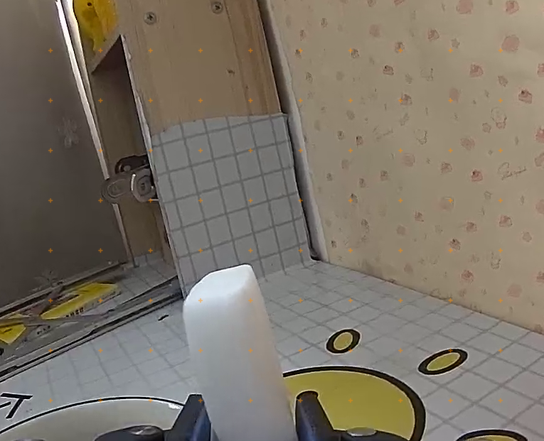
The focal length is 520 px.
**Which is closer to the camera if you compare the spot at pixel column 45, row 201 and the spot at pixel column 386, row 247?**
The spot at pixel column 386, row 247 is nearer the lens.

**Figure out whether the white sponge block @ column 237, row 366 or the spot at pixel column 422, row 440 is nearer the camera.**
The closer one is the white sponge block @ column 237, row 366.

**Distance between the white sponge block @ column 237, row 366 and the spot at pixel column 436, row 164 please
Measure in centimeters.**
I get 28.1 centimetres.

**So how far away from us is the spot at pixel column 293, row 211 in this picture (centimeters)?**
The depth is 51.7 centimetres.

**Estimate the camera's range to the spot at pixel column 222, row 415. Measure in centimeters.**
It's about 10.6 centimetres away.

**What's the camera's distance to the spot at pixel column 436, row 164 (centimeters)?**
35.2 centimetres.

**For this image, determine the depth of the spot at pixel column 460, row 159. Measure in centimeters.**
Close to 33.3 centimetres.

